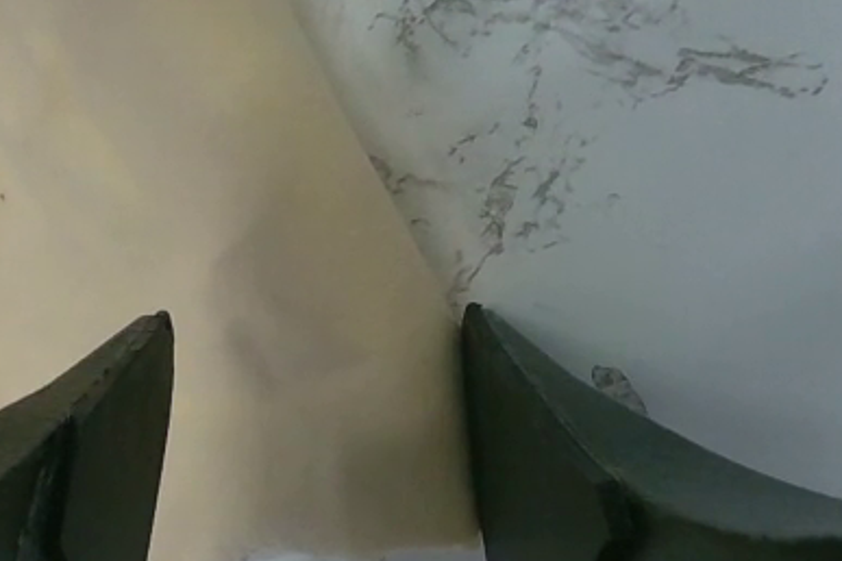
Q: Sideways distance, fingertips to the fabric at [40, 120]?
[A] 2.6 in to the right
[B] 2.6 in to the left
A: B
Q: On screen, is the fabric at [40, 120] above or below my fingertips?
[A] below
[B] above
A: B
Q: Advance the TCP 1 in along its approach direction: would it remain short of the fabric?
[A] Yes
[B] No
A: A
